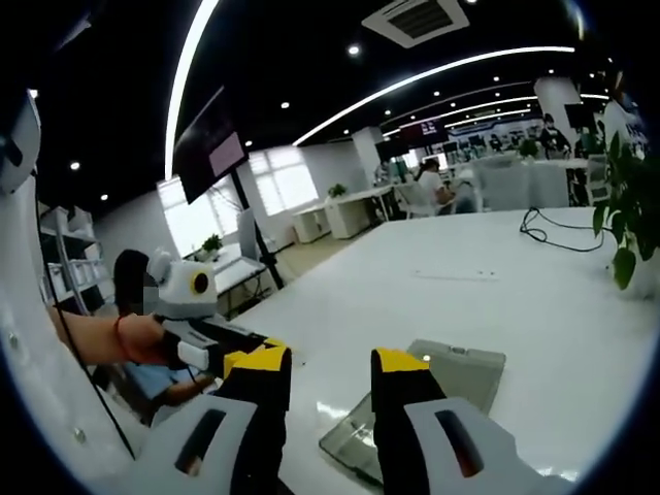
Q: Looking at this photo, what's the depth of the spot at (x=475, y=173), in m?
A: The spot at (x=475, y=173) sits 1.44 m from the camera.
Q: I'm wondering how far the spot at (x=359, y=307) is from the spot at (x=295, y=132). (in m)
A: Going straight from the spot at (x=295, y=132) to the spot at (x=359, y=307) covers 5.75 m.
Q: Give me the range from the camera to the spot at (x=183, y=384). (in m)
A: The estimated depth of the spot at (x=183, y=384) from the camera is 0.56 m.
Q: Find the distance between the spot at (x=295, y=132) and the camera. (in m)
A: The spot at (x=295, y=132) lies at roughly 5.13 m from the camera.
